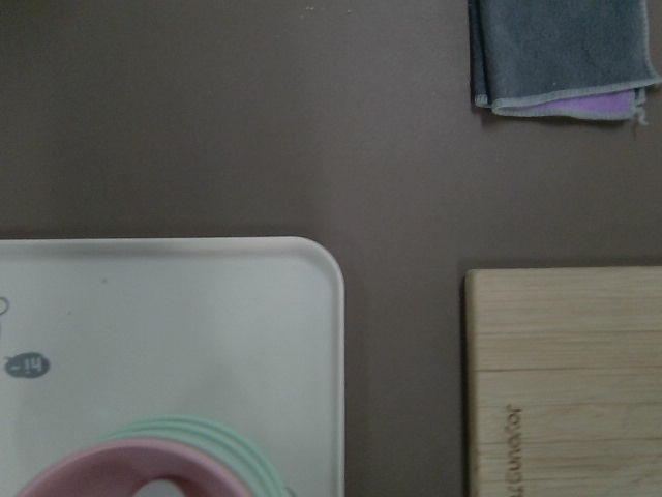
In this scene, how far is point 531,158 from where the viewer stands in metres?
0.336

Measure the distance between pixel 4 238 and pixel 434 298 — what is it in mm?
288

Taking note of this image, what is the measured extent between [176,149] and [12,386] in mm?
184

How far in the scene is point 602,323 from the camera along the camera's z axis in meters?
0.309

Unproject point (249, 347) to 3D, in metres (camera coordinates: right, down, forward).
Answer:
(-0.054, 0.065, 0.311)

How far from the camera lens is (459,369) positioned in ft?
1.043

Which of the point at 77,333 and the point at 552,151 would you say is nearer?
the point at 77,333

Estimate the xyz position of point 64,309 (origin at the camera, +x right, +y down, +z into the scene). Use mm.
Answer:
(-173, 40, 309)

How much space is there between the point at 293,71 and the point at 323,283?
14.9cm

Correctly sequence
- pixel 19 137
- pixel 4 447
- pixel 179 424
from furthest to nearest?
1. pixel 19 137
2. pixel 4 447
3. pixel 179 424

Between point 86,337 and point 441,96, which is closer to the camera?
point 86,337

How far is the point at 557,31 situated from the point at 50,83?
355 millimetres

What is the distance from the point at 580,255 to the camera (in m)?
0.329

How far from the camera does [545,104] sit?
0.333 metres

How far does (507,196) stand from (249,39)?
211 millimetres

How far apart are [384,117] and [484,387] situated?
0.629 ft

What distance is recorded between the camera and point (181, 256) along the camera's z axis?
31.5 cm

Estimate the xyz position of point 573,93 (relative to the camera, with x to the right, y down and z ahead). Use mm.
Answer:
(168, -107, 333)

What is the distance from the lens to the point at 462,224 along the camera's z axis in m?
0.329

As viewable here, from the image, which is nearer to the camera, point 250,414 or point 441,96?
point 250,414

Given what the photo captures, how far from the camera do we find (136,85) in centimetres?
32.9

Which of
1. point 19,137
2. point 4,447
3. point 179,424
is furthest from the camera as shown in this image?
point 19,137

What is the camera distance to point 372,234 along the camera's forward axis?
12.80 inches
